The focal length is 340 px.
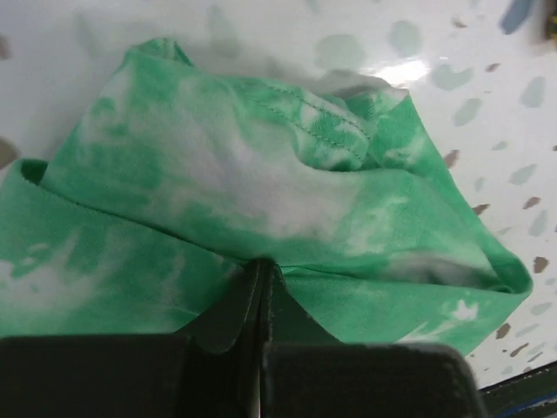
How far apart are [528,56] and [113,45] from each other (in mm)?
166

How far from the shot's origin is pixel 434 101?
14.7 centimetres

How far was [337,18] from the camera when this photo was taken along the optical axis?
0.120 m

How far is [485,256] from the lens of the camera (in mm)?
162

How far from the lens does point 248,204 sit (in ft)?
0.409

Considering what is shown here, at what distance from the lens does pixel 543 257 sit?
9.07 inches

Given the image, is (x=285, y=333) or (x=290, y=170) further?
(x=290, y=170)

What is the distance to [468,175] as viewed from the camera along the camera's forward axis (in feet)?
0.573

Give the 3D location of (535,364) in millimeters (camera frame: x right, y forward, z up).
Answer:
(243, 325, -148)

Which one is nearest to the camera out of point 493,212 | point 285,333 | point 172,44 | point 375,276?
point 285,333

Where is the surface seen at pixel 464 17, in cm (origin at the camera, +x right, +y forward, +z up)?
(7.0, 13.0, 7.5)

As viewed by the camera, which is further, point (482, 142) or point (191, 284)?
point (482, 142)

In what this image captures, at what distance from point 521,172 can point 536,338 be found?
0.197 metres

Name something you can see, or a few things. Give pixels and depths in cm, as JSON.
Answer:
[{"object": "green-and-white cloth", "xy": [260, 175], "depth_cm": 12.2}]

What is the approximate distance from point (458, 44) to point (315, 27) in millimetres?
61

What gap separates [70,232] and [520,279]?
20.3cm

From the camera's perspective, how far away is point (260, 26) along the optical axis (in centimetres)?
11.5

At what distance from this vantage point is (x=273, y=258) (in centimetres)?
13.4
